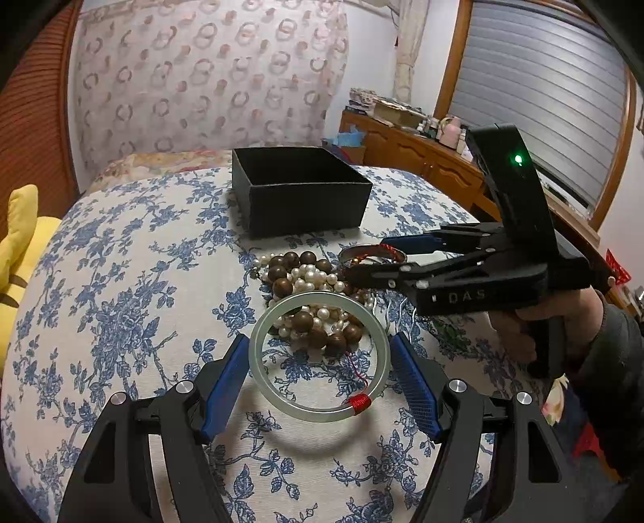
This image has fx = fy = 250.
Of the patterned headboard cushion located at (209, 77) and the spot at (229, 147), which lies nearer to the camera? -> The patterned headboard cushion located at (209, 77).
In this picture, how far from the camera is the wooden dresser located at (423, 149)? -> About 139.3 centimetres.
Could you figure out which of the spot at (375, 291) and the spot at (367, 324) is farther away? -> The spot at (375, 291).
what is distance of the spot at (176, 254) to the camera -> About 20.0 centimetres.
